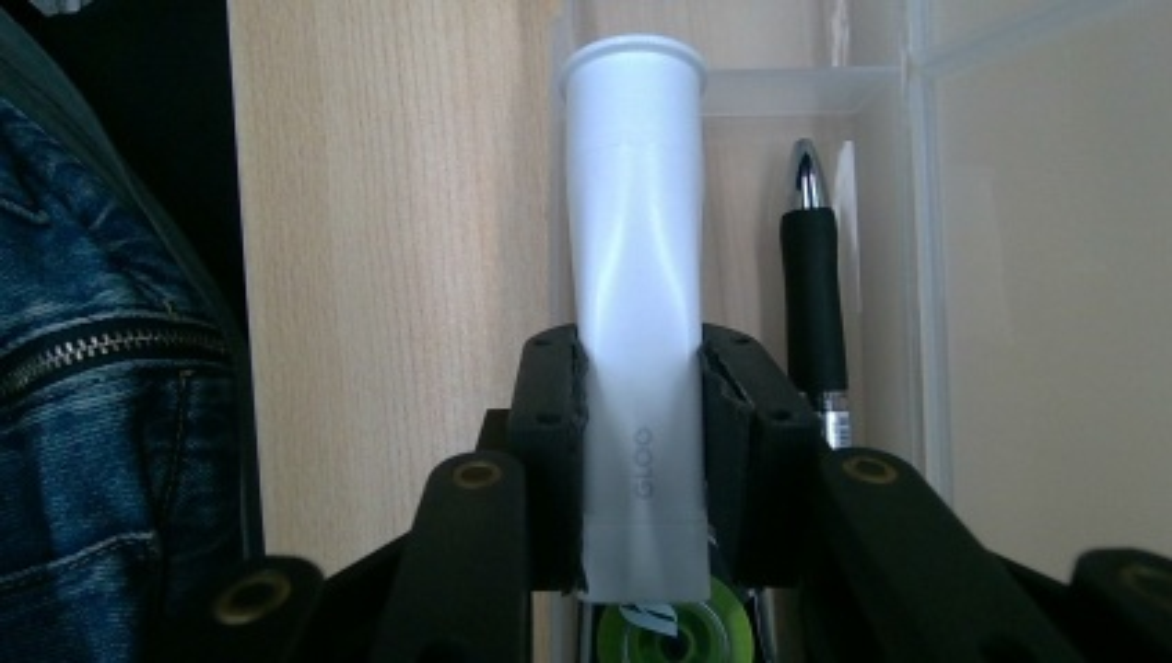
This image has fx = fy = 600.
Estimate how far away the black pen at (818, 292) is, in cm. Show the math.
Physical size ~ 1.1 cm
Endpoints: (786, 295), (839, 291)
Size in the image = sqrt((839 - 786)**2 + (295 - 291)**2) = 53 px
Distance = focal length * physical size / size in the image = 600 * 1.1 / 53 = 12.5 cm
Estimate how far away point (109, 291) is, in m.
0.174
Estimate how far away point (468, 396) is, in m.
0.139
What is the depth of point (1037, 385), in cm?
13.3
